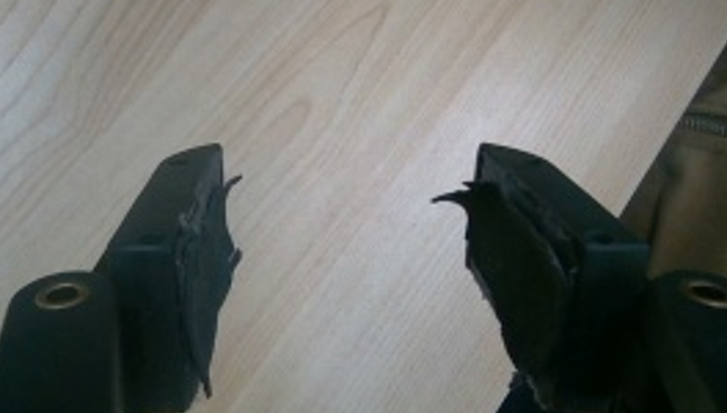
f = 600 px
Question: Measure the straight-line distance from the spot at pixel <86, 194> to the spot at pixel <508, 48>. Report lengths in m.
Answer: Roughly 0.167 m

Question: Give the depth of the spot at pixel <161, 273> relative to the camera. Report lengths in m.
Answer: Roughly 0.078 m

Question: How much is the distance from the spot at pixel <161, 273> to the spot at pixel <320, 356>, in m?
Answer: Roughly 0.142 m

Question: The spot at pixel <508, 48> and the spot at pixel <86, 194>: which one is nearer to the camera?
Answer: The spot at pixel <86, 194>

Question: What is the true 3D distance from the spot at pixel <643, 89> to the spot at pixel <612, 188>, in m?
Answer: Roughly 0.044 m

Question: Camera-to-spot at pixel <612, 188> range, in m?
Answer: Roughly 0.250 m

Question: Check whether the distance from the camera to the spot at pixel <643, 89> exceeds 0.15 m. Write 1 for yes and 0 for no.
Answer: 1

